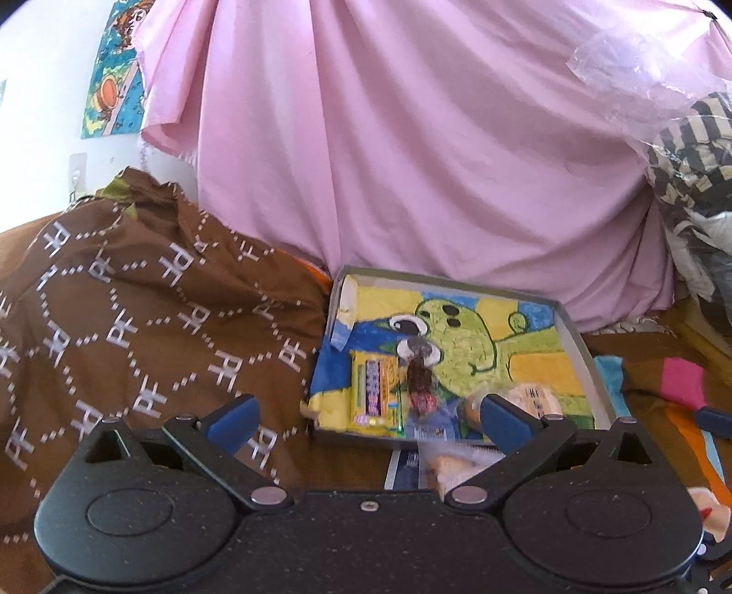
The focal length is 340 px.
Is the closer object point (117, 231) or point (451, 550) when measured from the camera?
point (451, 550)

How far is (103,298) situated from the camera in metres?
0.244

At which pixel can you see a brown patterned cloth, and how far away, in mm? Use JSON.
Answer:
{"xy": [137, 320], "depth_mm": 263}

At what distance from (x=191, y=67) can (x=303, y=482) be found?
56.3 cm

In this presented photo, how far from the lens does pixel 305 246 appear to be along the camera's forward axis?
45.1 cm

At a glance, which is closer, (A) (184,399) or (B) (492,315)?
(A) (184,399)

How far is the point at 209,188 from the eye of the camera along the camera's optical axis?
0.409 m

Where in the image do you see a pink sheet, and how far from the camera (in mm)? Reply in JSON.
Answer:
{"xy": [412, 160], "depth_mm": 437}

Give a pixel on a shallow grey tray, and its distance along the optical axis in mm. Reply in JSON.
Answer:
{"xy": [580, 350], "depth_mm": 418}

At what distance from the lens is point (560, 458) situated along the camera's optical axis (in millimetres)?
78

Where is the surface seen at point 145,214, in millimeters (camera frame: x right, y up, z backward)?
(-242, 108, -302)

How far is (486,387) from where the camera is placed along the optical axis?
374 millimetres

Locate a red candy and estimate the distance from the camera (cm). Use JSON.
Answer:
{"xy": [423, 402], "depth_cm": 34.7}

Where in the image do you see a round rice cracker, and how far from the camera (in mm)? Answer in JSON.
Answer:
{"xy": [535, 398], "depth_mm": 348}

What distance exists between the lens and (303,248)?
452 mm

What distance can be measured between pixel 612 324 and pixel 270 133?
62.0 centimetres

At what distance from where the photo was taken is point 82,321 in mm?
222

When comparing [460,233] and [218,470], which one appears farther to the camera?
[460,233]

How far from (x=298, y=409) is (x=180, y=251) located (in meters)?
0.177

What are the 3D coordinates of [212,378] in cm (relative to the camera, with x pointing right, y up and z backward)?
(-13.1, -5.4, -26.3)

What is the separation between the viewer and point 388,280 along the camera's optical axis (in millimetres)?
479

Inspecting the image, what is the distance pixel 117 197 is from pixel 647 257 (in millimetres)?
842

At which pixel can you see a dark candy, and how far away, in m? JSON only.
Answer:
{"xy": [419, 375], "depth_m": 0.375}
